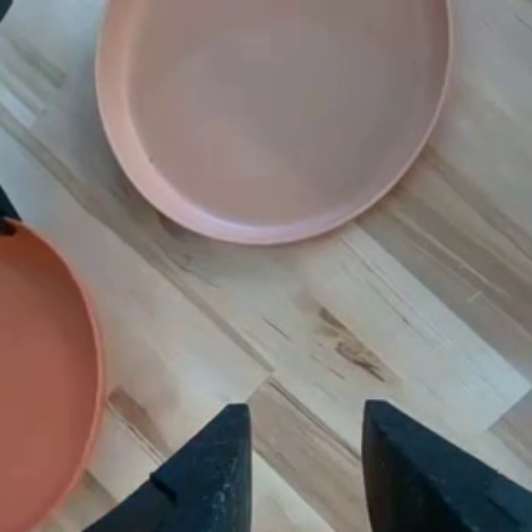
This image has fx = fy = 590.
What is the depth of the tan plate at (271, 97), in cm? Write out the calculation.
Physical size ~ 17.8 cm
Edges: (104, 121), (434, 121)
Size in pixels = 434 - 104 = 330 px
Distance = focal length * physical size / size in pixels = 590 * 17.8 / 330 = 31.8 cm
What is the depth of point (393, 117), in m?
0.303
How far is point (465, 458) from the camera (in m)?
0.080
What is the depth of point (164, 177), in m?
0.338
